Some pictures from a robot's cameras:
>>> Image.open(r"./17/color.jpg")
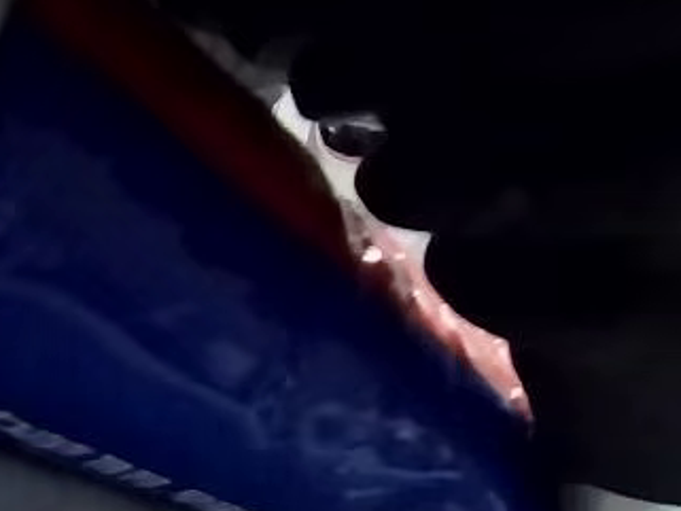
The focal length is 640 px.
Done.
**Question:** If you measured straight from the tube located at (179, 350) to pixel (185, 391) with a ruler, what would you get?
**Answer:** approximately 0.6 centimeters

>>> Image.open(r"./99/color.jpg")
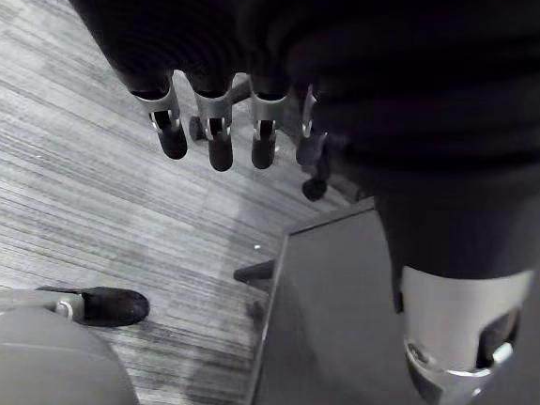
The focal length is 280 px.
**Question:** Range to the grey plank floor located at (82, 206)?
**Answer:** approximately 53.6 centimeters

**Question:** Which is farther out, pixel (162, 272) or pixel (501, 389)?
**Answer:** pixel (162, 272)

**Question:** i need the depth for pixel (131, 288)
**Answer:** approximately 54.5 centimeters

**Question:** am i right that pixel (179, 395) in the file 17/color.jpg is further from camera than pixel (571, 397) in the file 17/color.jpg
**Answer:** no

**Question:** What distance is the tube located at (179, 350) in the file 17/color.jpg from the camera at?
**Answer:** approximately 7.9 centimeters

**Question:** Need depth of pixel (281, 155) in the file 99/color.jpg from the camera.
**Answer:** approximately 78.5 centimeters

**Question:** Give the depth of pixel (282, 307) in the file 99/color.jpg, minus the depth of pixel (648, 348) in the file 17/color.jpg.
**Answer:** 27.8 centimeters

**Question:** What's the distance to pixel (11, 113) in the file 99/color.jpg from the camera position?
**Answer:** approximately 51.9 centimeters

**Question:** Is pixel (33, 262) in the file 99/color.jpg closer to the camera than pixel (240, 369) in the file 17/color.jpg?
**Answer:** no

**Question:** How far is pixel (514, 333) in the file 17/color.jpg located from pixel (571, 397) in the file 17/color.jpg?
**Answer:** approximately 1.5 centimeters

